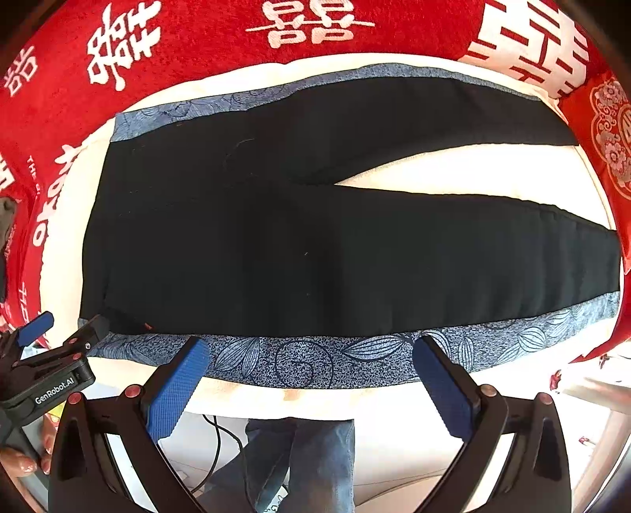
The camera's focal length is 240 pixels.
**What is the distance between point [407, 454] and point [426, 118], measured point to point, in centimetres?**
84.0 cm.

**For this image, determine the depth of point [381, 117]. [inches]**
8.2 in.

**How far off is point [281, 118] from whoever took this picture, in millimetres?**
222 mm.

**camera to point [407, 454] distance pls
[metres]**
0.552 m.

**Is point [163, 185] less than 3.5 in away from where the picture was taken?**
No.

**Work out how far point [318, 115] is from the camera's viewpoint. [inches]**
8.6 in.

